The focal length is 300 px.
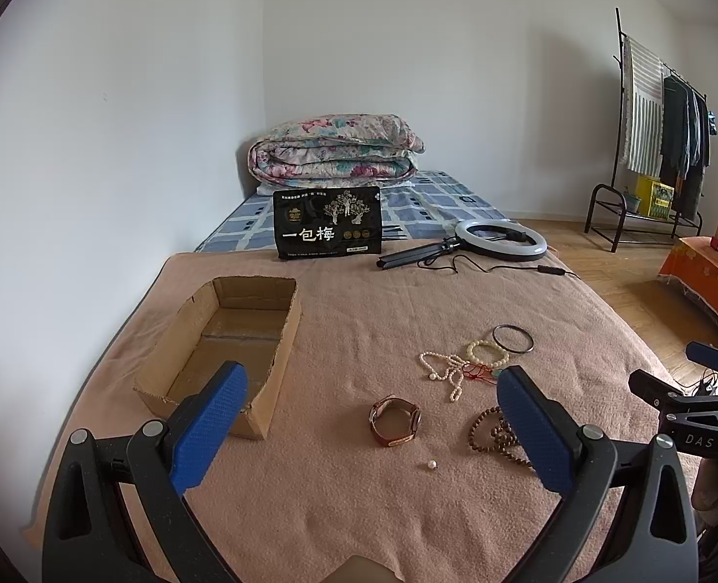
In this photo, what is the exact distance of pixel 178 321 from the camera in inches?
15.58

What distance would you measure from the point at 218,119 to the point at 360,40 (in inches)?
39.01

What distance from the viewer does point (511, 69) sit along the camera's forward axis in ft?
4.322

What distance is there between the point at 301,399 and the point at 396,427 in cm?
12.0

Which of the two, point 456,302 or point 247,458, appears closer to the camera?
point 247,458

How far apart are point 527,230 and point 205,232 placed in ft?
3.242

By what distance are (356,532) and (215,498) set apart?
5.74 inches

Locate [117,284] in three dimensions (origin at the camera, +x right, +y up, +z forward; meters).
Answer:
(-0.484, 0.009, 0.464)

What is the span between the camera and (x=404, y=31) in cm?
121.9

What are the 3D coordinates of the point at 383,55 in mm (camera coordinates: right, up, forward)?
(126, 1307, 1305)

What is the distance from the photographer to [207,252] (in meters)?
0.697

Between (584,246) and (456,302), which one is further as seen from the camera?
(584,246)

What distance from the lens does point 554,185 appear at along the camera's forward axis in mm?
1733

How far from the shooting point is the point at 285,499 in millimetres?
243

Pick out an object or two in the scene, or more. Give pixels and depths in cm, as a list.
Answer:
- single loose pearl [432,466]: 26.8 cm
- folded quilt [336,149]: 117.2 cm
- bed [368,535]: 21.1 cm
- wristwatch [396,422]: 32.2 cm
- empty cardboard box [230,348]: 42.1 cm

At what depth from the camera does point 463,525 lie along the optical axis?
0.209 metres

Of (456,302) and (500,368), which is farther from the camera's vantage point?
(456,302)

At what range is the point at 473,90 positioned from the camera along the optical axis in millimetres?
1413
